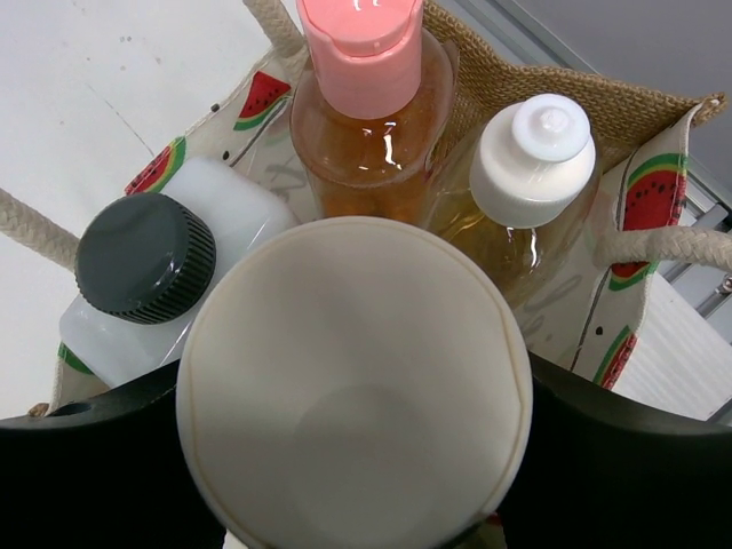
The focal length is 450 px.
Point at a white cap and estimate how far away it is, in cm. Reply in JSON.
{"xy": [351, 418], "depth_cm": 7.5}
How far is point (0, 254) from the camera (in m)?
0.315
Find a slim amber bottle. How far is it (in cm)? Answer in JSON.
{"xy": [372, 105], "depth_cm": 11.7}
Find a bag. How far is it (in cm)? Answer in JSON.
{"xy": [583, 320], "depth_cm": 15.1}
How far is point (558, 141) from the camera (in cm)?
11.1
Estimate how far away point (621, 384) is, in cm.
27.2
